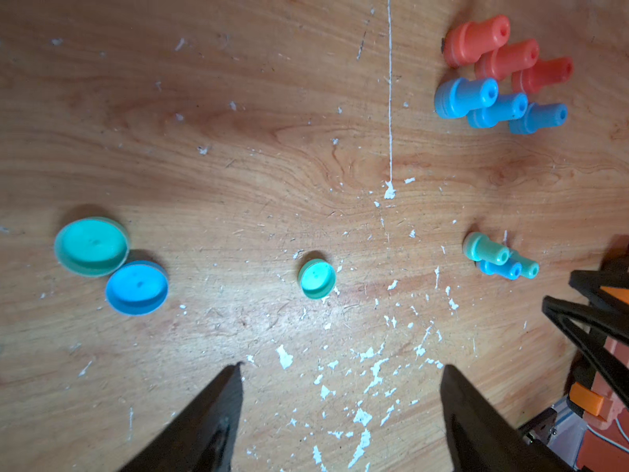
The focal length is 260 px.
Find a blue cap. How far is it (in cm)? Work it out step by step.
Pixel: (139, 284)
Edges: (137, 261), (137, 315)
Size in the image = 315 − 261 = 54 px
True size ≈ 2.9 cm
Distance = focal length × true size / size in the image = 260 × 2.9 / 54 = 14.0 cm
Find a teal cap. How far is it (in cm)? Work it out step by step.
Pixel: (92, 243)
Edges: (91, 217), (91, 277)
Size in the image = 277 − 217 = 60 px
True size ≈ 2.7 cm
Distance = focal length × true size / size in the image = 260 × 2.7 / 60 = 11.7 cm
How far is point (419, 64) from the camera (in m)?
0.19
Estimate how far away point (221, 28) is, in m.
0.13
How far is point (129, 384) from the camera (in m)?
0.15
